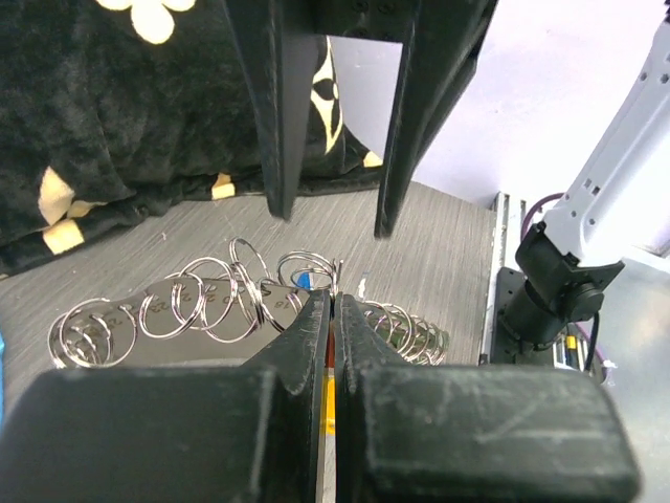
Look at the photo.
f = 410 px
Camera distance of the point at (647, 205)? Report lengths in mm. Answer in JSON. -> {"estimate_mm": 331}
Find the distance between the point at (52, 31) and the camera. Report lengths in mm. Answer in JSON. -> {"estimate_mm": 364}
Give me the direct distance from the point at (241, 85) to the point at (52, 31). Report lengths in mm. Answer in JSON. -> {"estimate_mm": 183}
